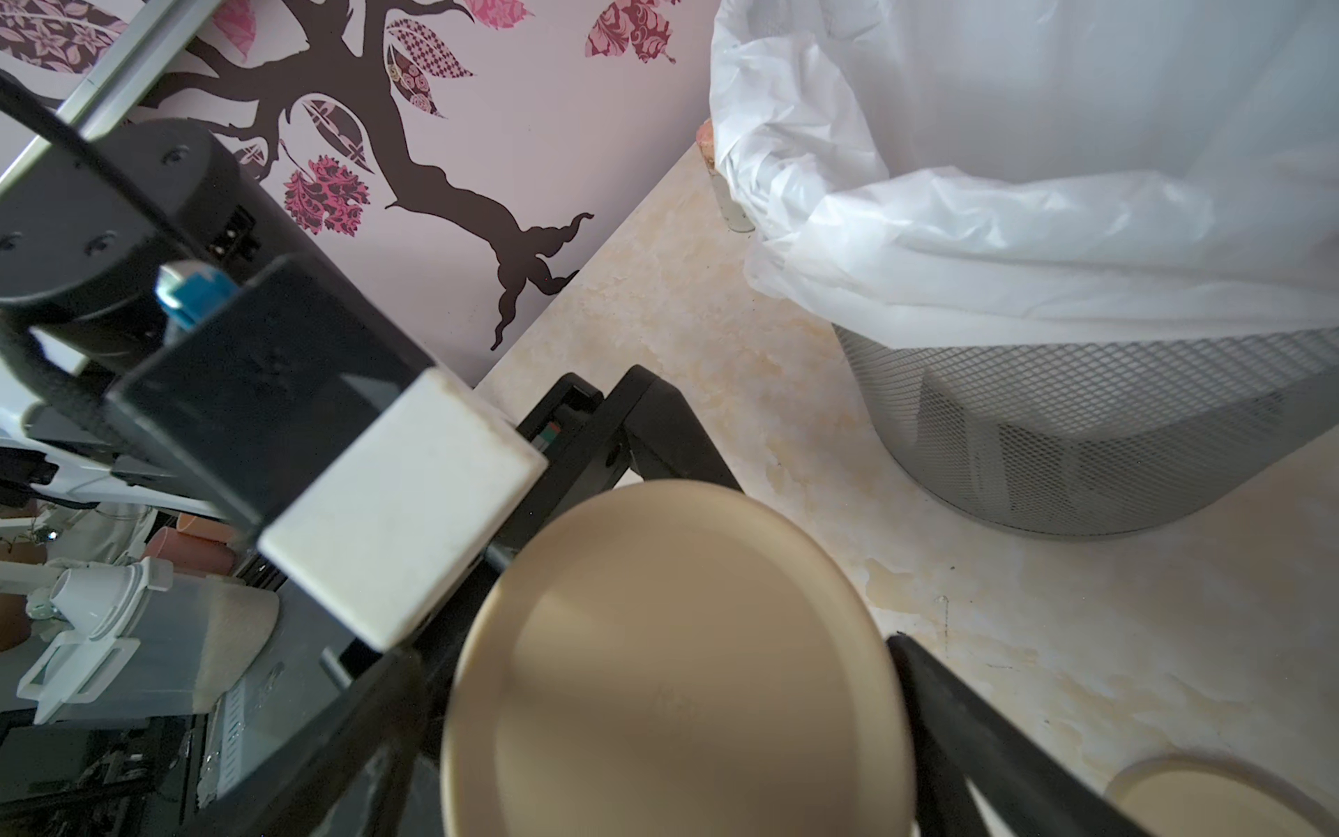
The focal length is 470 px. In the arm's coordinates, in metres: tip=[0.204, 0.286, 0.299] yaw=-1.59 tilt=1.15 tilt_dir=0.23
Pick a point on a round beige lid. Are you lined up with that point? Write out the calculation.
Round beige lid: pixel (676, 692)
Spot straight below the gripper: (655, 670)
Offset right in the image ~ 0.010 m
Offset up in the image ~ -0.005 m
Image right, in the arm's axes = (cos(yaw), sin(yaw)) = (cos(-1.59), sin(-1.59)) = (-0.019, -1.000)
Image up, in the arm's axes = (-sin(yaw), cos(yaw)) = (1.000, -0.019)
Move = offset right * image right + offset up * image up = 0.010 * (-0.019, -1.000) + (-0.005) * (1.000, -0.019) = (-0.005, -0.010) m
Goal = tip + move = (0.204, 0.286) + (-0.005, -0.010) = (0.199, 0.276) m
Distance to move = sqrt((-0.005)**2 + (-0.010)**2) = 0.011 m
Lined up (within 0.02 m)? 0.011 < 0.02, so yes
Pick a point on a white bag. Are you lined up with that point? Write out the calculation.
White bag: pixel (1141, 111)
Spot straight below the gripper: (655, 670)
Offset right in the image ~ 0.208 m
Offset up in the image ~ 0.229 m
Image right, in the arm's axes = (cos(yaw), sin(yaw)) = (cos(-1.59), sin(-1.59)) = (-0.019, -1.000)
Image up, in the arm's axes = (-sin(yaw), cos(yaw)) = (1.000, -0.019)
Move = offset right * image right + offset up * image up = 0.208 * (-0.019, -1.000) + 0.229 * (1.000, -0.019) = (0.225, -0.212) m
Goal = tip + move = (0.204, 0.286) + (0.225, -0.212) = (0.429, 0.074) m
Distance to move = sqrt(0.225**2 + (-0.212)**2) = 0.309 m
Lined up (within 0.02 m)? 0.309 >= 0.02, so no
